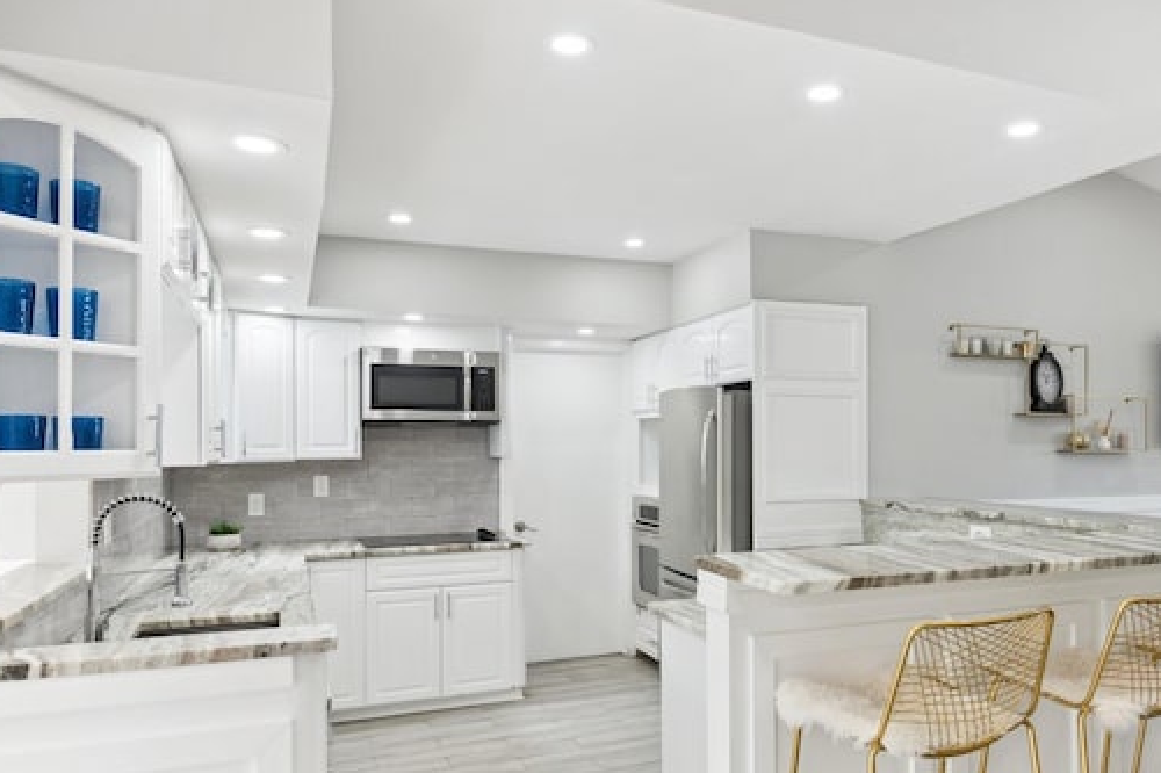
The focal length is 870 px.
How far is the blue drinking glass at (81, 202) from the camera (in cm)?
183.4
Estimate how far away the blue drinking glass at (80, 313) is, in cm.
182.7
